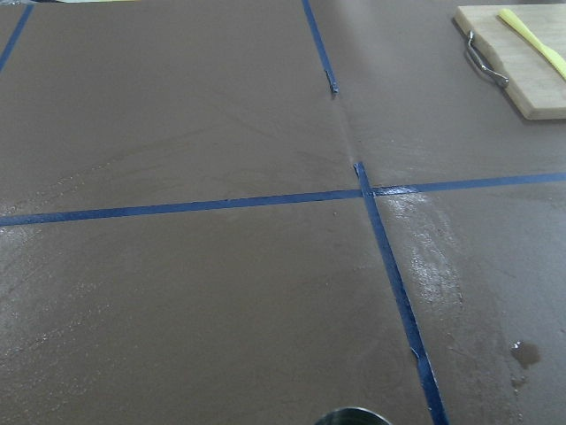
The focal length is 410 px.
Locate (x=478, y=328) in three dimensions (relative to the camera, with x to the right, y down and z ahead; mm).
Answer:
(158, 91, 331)

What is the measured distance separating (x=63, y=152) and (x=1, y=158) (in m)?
0.059

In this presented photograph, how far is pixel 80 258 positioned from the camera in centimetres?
34.8

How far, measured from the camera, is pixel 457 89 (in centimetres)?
52.3

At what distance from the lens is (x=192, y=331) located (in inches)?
12.46

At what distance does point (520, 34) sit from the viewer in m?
0.582

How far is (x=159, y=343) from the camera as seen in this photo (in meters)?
0.309

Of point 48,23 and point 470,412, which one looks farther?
point 48,23

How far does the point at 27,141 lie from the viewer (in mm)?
427

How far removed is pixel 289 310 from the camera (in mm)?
332

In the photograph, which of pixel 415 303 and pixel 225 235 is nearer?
pixel 415 303

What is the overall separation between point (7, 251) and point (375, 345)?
315 millimetres

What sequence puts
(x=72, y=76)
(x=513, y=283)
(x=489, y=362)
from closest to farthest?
1. (x=489, y=362)
2. (x=513, y=283)
3. (x=72, y=76)

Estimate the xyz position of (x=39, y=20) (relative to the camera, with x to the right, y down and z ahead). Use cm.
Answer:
(-33.9, -27.0, 56.8)

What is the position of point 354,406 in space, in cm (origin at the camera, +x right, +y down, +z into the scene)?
(5.0, 13.5, 29.0)

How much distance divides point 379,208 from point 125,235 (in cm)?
23.8

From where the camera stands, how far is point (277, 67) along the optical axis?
1.740 ft

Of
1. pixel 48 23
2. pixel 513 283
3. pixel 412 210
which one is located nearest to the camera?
pixel 513 283

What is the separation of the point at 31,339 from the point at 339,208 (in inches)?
10.90

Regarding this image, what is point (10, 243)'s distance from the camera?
0.353 metres

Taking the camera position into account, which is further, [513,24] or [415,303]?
[513,24]

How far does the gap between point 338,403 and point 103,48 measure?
1.665 feet

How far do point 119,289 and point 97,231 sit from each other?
65mm
